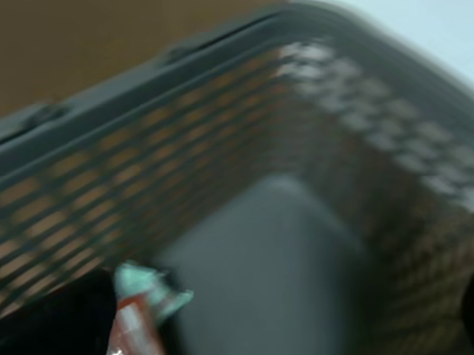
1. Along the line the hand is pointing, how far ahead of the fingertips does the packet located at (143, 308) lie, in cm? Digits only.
19.1
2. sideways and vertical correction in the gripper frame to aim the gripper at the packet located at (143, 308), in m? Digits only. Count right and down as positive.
[-0.142, 0.219]
